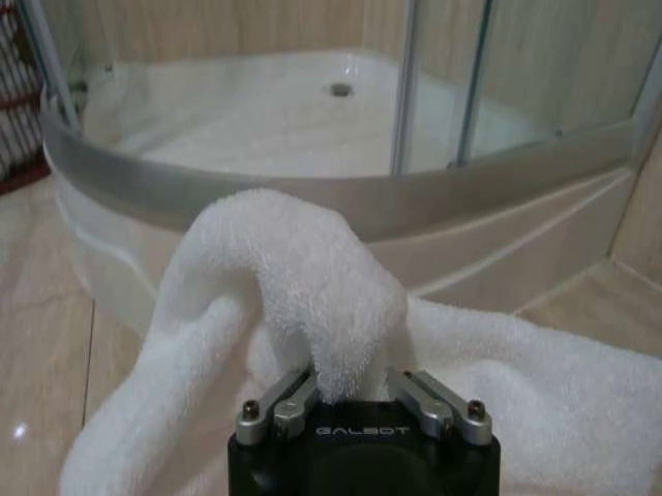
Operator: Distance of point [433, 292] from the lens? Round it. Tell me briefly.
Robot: I'd estimate 37 cm.
